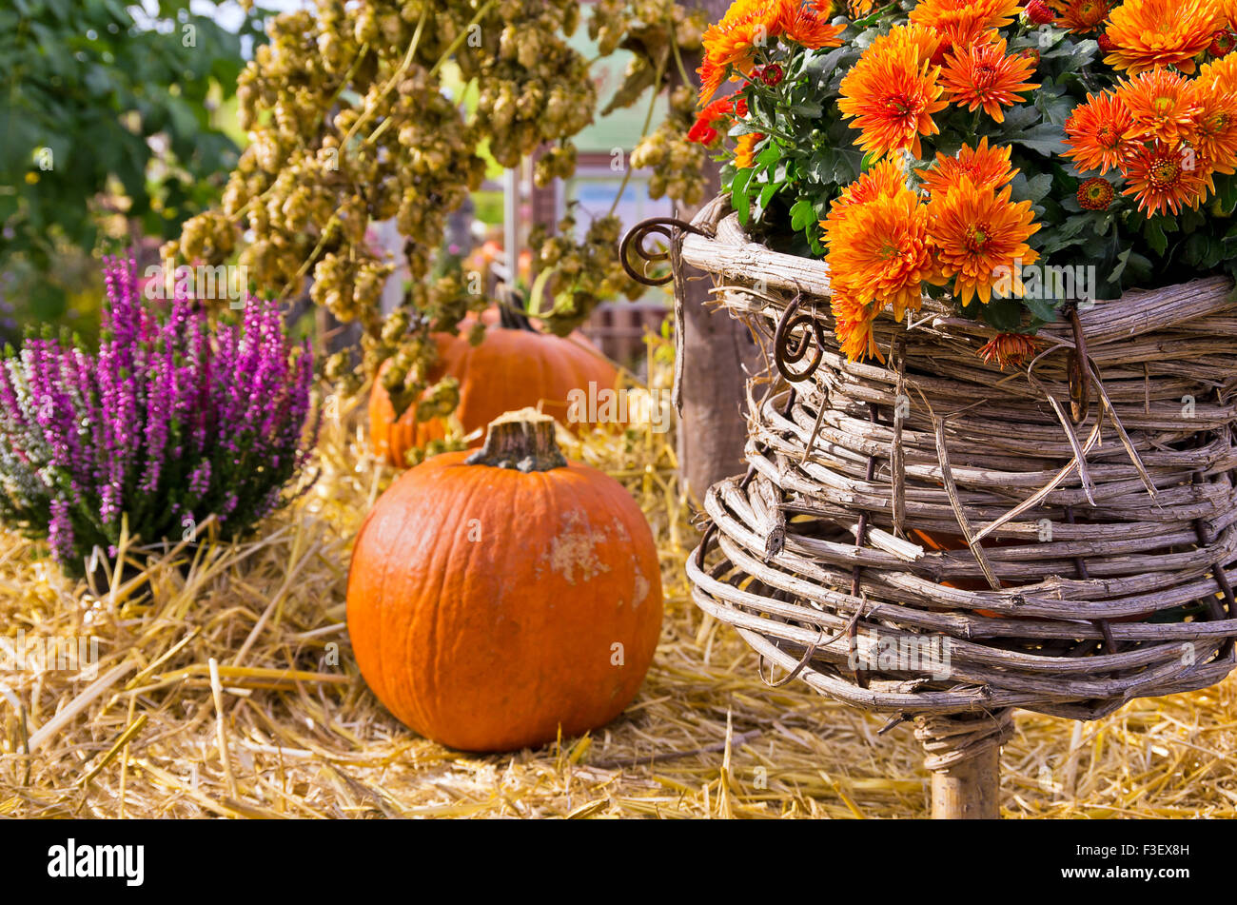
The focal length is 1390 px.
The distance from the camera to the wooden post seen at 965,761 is 81 cm.
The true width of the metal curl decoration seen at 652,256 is 4 cm.
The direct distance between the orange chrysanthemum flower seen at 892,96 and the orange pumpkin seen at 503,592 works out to 52 cm.
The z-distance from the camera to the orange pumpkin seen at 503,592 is 104 cm.
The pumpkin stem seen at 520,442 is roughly 5 cm across.
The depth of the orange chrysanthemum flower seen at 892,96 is 66 cm.
